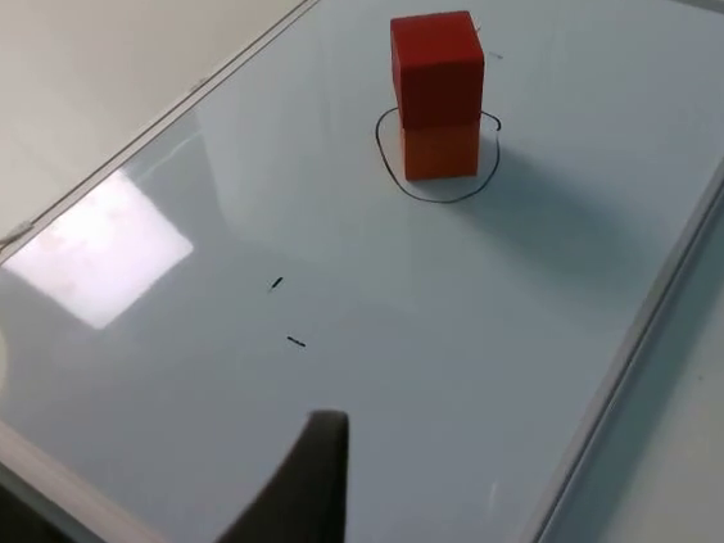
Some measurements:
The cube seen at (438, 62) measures five centimetres across.
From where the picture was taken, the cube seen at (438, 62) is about forty-six centimetres away.
